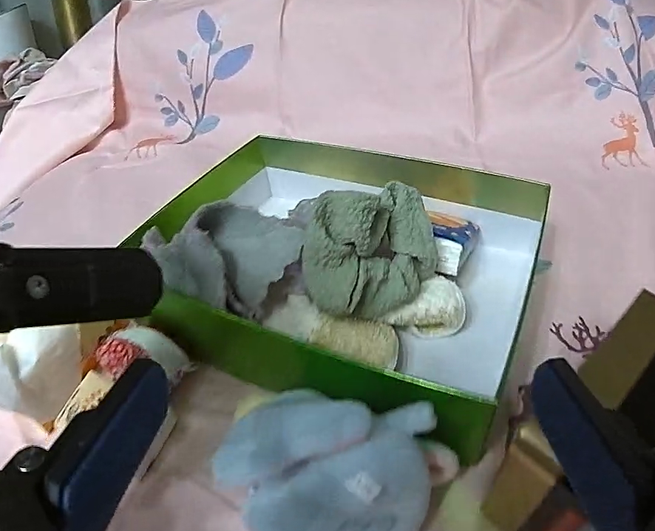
i need the depth for the surface at column 389, row 240
Around 27.7cm
Has the surface at column 4, row 233 got more than 100cm of space between it and the camera? Return a boolean.
False
What's the depth of the surface at column 109, row 21 in this frame?
Around 58.8cm
Which is the more distant of the surface at column 100, row 227 and the surface at column 127, row 120?
The surface at column 127, row 120
From the camera's viewpoint, is the surface at column 418, row 396 closer in than the surface at column 520, row 13? Return a boolean.
True
Measure the surface at column 100, row 227 to the surface at column 418, row 396, straight line.
Around 38.6cm
